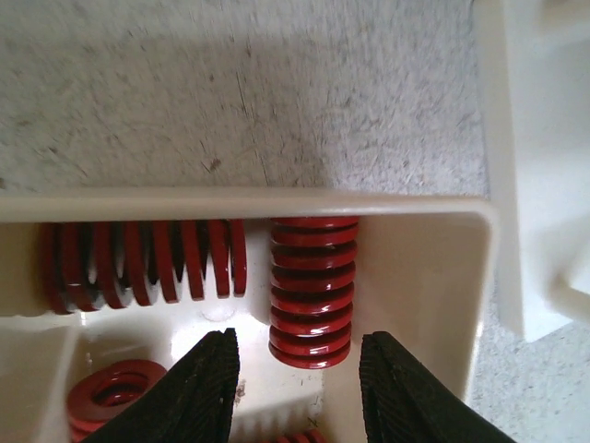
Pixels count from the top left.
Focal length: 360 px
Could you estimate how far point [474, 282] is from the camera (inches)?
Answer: about 3.2in
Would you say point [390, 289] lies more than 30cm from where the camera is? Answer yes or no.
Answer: no
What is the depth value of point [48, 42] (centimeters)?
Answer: about 10.4cm
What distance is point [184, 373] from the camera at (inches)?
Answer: about 2.6in
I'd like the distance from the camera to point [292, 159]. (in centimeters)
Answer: about 13.4cm
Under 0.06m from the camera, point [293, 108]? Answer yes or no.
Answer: no
